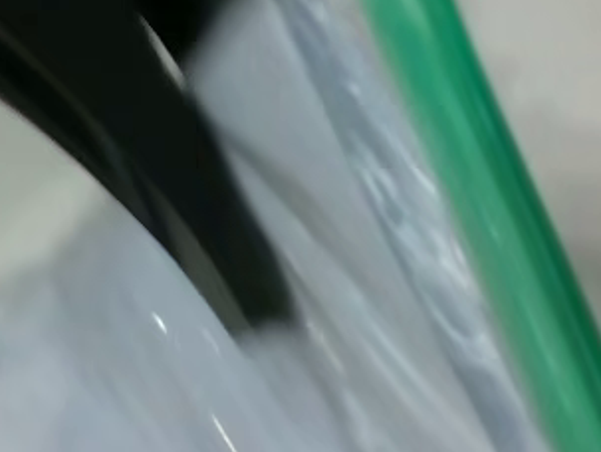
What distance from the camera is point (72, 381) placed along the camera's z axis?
35.6cm

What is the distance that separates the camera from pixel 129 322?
0.355 m

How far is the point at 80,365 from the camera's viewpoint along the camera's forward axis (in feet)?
1.173

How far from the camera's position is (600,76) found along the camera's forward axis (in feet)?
1.089

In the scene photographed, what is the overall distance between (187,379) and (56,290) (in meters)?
0.066

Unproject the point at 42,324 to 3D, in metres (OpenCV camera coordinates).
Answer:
(-0.081, 0.031, 0.372)

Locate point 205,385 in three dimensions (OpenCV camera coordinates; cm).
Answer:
(-2.6, 4.4, 33.0)

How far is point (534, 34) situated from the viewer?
1.144ft

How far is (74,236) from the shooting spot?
0.385m

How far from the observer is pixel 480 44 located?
0.356 m

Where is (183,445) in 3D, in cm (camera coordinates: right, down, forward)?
(-3.2, 6.0, 32.5)

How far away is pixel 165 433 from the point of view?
1.084 feet

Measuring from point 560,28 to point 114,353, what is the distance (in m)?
0.156

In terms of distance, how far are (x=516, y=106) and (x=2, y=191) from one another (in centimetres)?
17.9

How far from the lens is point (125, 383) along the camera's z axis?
346 mm
